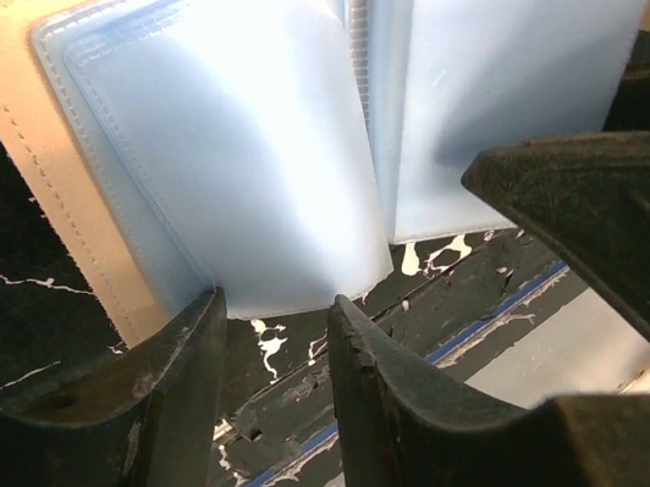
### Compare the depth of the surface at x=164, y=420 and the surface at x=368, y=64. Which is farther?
the surface at x=368, y=64

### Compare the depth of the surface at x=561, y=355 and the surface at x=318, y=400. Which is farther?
the surface at x=561, y=355

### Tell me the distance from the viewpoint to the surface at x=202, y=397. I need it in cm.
approximately 10.6 cm

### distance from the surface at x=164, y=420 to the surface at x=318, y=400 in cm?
approximately 17.0 cm

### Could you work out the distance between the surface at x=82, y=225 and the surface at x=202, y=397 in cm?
approximately 4.4 cm

